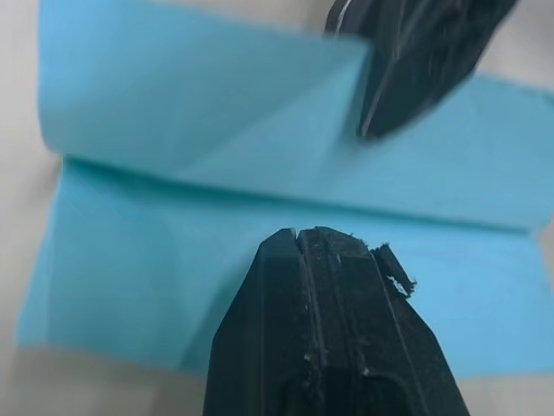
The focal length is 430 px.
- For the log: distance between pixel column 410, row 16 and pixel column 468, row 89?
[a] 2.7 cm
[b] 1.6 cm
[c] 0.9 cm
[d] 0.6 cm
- a
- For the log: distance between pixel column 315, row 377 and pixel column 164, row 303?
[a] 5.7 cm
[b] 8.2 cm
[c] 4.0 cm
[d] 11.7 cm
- c
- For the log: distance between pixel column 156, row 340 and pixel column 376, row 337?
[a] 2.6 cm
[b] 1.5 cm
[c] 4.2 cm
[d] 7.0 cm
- c
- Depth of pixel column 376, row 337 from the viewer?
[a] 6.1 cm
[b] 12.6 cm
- a
